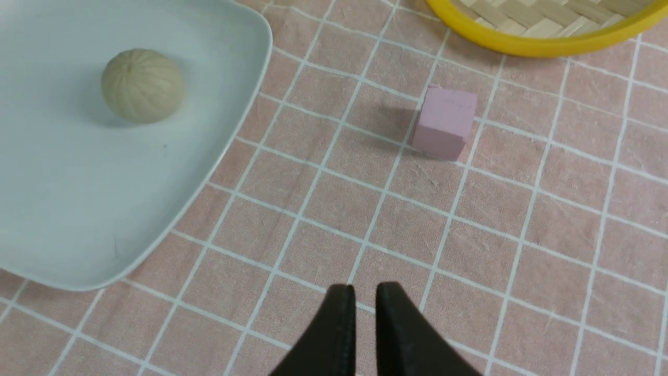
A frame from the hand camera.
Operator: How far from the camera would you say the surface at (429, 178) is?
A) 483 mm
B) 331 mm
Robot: B
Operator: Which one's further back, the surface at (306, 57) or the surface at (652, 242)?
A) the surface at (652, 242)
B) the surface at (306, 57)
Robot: B
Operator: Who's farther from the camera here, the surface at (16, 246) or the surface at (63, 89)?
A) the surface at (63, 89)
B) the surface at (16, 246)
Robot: A
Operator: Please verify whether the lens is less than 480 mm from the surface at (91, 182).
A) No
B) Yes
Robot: B
